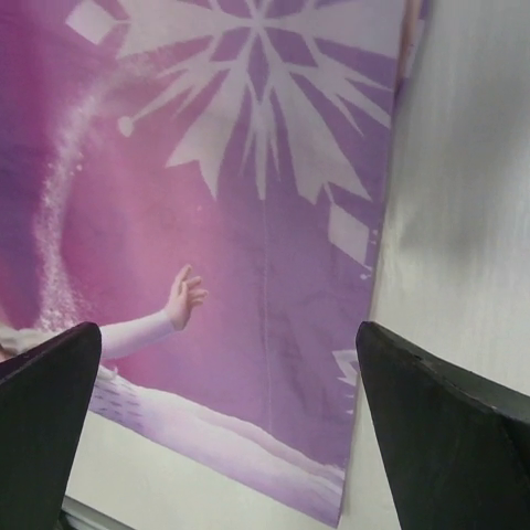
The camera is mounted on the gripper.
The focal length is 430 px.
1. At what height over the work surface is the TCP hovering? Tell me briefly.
The fingertips are 5.4 cm off the work surface.
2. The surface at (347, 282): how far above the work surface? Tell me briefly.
Relative to the work surface, the height of the surface at (347, 282) is 0.0 cm.
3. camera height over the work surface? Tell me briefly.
The lens's height over the work surface is 15.4 cm.
